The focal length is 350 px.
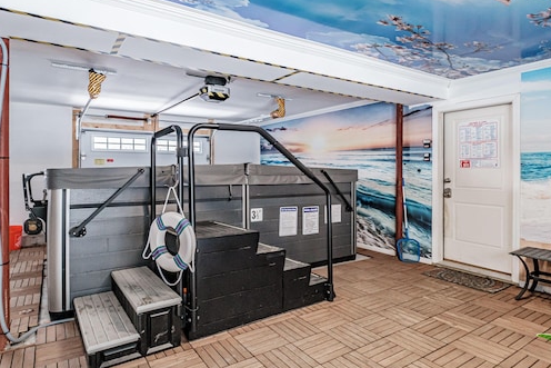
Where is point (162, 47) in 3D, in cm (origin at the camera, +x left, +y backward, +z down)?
(93, -276, -112)

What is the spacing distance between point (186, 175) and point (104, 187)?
79 cm

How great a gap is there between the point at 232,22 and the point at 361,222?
14.5 ft

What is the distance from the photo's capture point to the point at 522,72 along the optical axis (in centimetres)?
412

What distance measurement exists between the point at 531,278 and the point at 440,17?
118 inches

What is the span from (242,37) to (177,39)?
59 centimetres

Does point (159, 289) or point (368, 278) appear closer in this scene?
point (159, 289)

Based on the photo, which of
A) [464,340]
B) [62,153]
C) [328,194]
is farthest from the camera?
[62,153]

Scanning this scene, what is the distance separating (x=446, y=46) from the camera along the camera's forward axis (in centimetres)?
344

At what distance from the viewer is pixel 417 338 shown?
2968 mm

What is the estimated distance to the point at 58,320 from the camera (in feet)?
10.3

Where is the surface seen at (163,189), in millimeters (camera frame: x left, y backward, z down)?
(1180, -3603, 54)

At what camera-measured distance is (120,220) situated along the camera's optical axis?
11.1 ft

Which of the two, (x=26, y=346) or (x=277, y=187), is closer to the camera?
(x=26, y=346)

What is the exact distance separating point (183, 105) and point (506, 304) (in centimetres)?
558

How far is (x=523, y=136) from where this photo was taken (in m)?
4.16

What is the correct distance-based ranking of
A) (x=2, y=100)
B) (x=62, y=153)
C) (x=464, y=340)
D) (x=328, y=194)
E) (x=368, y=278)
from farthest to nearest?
(x=62, y=153) > (x=368, y=278) > (x=328, y=194) > (x=464, y=340) > (x=2, y=100)

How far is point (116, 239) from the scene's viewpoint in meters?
3.38

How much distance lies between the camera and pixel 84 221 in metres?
3.09

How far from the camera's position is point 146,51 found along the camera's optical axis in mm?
2866

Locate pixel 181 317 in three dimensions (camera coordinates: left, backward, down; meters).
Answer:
(0.79, -2.90, 1.10)

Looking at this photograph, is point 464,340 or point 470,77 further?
point 470,77

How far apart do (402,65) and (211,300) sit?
3.31 m
